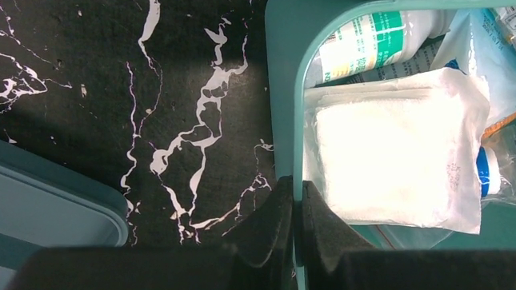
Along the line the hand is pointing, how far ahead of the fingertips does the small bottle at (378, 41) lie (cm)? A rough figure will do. about 7 centimetres
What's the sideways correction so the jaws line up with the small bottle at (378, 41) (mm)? right: 40 millimetres
